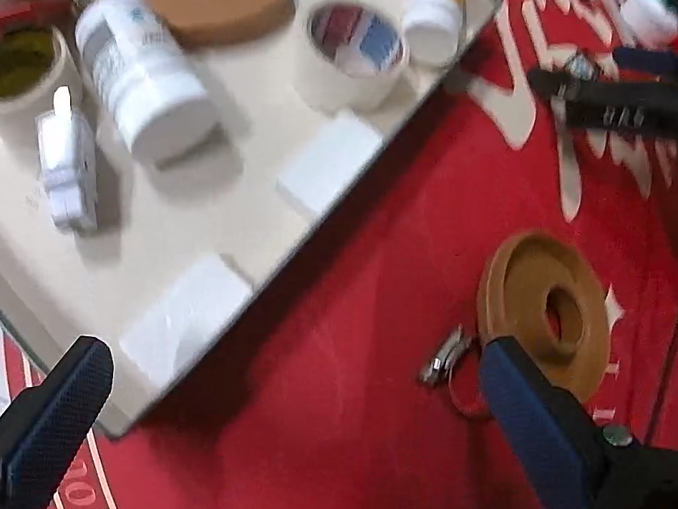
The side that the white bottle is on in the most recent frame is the left.
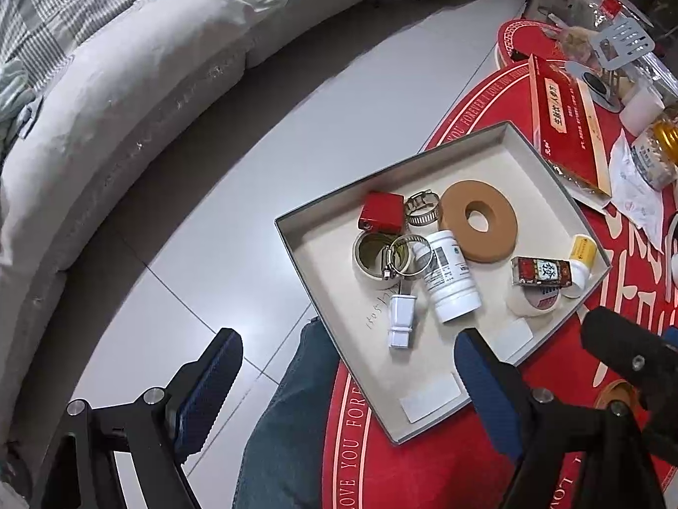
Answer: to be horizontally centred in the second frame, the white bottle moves left.
